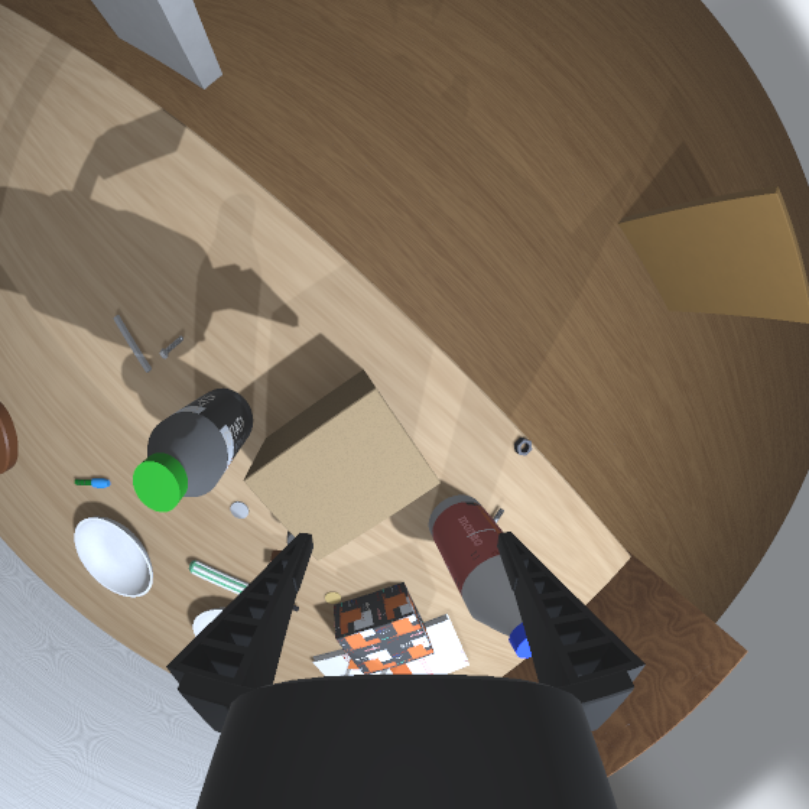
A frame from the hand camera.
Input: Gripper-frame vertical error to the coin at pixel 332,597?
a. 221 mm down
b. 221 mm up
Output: a
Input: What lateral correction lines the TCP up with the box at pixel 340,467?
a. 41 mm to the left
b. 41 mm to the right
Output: a
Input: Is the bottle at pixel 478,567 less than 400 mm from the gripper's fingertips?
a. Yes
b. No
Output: a
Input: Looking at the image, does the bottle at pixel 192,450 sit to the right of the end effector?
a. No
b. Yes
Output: a
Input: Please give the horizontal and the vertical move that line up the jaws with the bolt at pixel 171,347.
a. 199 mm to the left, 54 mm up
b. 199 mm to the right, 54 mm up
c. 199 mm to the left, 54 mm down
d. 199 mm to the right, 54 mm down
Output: a
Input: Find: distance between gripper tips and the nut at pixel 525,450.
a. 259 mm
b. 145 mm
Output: a
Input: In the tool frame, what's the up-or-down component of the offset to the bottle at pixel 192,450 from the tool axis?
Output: 5 mm up
